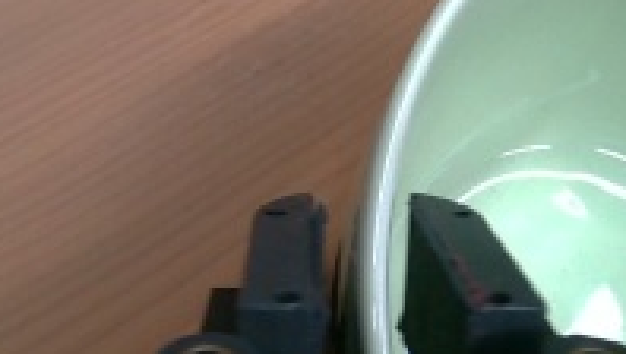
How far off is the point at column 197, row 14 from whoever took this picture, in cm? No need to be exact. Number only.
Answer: 14
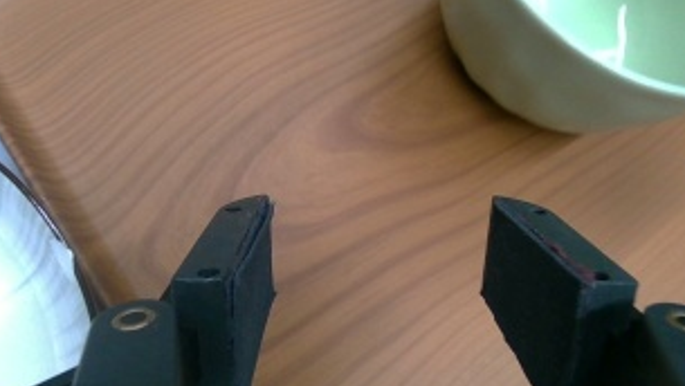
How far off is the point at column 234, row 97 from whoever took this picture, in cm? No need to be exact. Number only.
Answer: 17
